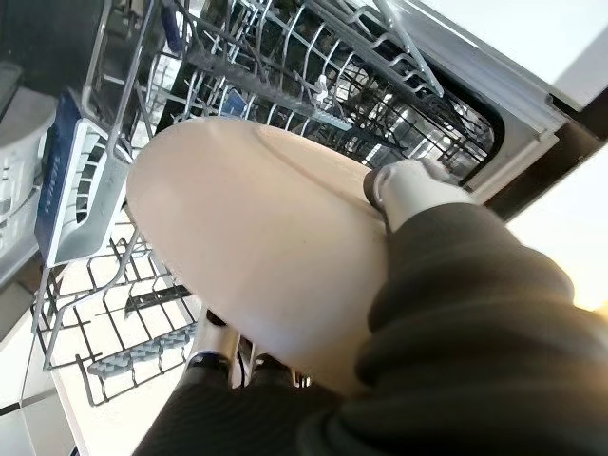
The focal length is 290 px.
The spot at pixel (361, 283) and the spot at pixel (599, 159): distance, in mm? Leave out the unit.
268
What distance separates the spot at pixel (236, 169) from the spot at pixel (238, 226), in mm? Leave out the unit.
20
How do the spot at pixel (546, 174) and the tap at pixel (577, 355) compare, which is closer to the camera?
no tap in this image
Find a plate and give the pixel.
(257, 247)
